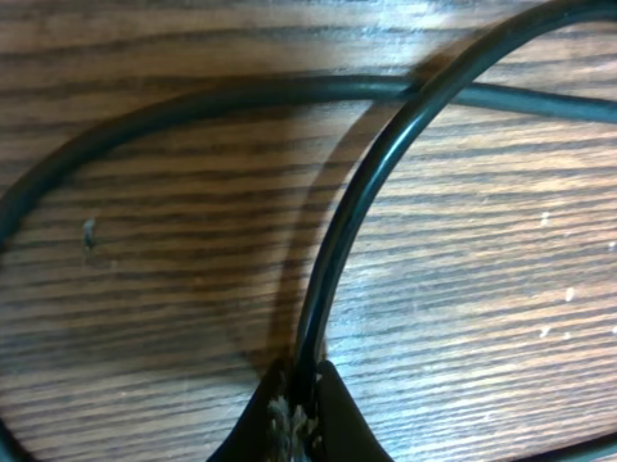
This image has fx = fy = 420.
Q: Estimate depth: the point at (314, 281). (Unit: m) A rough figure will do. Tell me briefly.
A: From where the picture was taken, the point at (314, 281) is about 0.09 meters away.
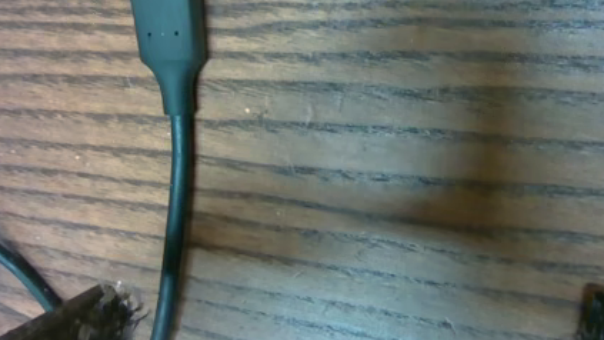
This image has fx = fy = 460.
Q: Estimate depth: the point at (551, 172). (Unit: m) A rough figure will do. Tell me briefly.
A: From where the picture was taken, the point at (551, 172) is about 0.09 meters away.
